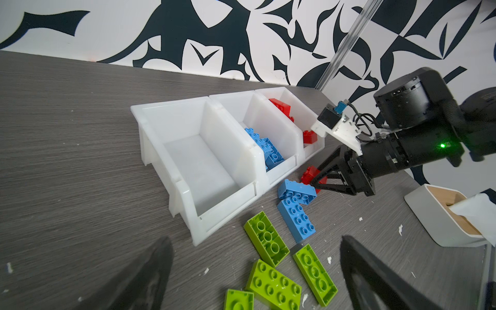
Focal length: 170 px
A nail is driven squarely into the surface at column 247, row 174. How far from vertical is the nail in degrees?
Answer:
~88°
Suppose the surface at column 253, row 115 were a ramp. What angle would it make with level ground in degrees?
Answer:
~88°
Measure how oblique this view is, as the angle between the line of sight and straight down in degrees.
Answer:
~47°
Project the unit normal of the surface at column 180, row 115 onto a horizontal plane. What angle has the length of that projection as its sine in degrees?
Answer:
~85°
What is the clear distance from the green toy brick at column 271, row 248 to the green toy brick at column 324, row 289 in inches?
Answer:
~0.7 inches
